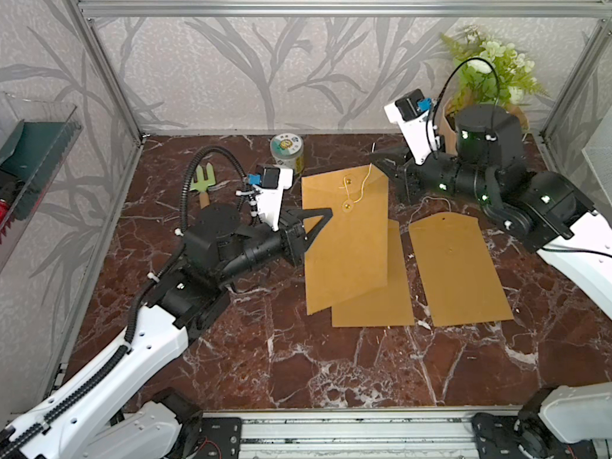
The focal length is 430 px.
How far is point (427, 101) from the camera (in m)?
0.541
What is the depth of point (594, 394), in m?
0.558
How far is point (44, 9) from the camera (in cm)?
87.9
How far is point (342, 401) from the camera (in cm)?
79.7
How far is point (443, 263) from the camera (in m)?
0.974
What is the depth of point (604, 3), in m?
0.948
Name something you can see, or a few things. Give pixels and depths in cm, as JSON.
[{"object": "aluminium front rail", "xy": [299, 442], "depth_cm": 76.4}, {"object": "aluminium frame back bar", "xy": [567, 7], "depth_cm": 95.5}, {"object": "green dustpan scoop", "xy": [17, 179], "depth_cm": 67.8}]
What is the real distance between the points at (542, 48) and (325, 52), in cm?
53.6
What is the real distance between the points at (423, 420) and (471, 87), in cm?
69.7
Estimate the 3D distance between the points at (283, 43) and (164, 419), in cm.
80.8
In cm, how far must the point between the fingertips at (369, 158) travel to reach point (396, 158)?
7.6
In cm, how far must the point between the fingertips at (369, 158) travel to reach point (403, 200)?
10.6
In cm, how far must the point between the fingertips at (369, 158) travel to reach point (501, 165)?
22.3
